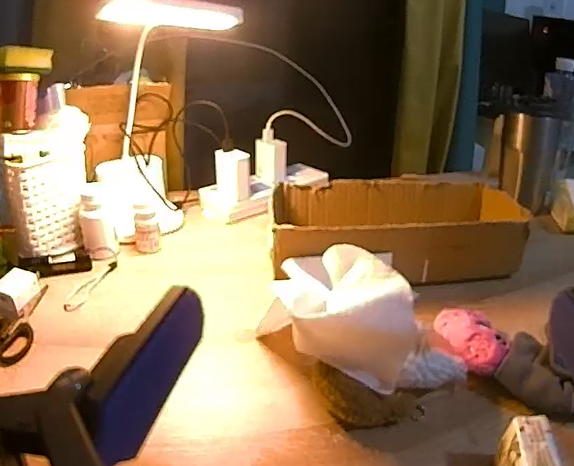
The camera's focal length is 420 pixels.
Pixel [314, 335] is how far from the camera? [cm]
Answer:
Close to 25.0 centimeters.
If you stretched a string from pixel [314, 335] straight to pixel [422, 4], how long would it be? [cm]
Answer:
About 100.0 centimeters.
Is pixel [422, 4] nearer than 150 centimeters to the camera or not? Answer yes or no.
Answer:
yes
